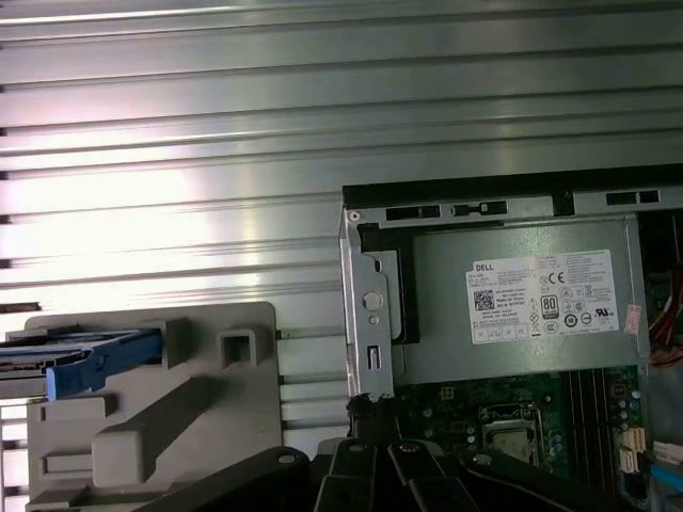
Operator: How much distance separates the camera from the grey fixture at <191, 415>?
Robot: 32.6 centimetres
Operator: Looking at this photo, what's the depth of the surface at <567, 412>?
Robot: 35.2 centimetres
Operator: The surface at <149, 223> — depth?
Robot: 37.5 centimetres
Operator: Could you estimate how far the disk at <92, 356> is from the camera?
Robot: 23.6 centimetres
